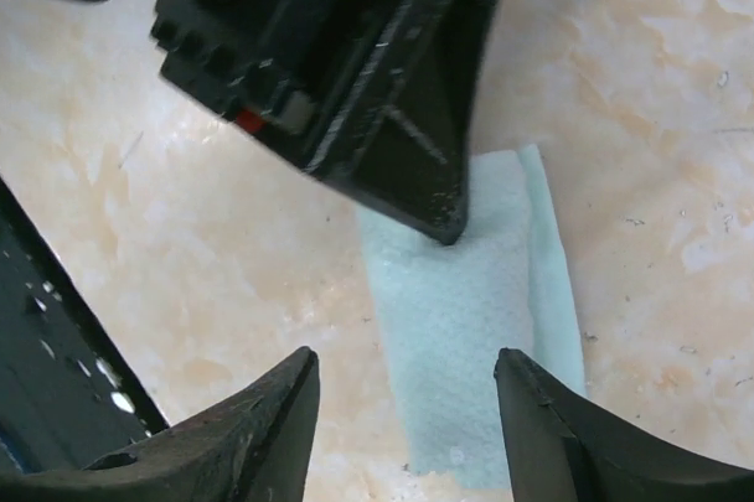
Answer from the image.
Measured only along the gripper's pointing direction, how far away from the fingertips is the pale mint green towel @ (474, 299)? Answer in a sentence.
The forward offset of the pale mint green towel @ (474, 299) from the gripper's fingertips along the gripper's axis is 50 millimetres.
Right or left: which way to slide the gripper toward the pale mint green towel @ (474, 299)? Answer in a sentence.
Relative to the end effector, the pale mint green towel @ (474, 299) falls on the right.
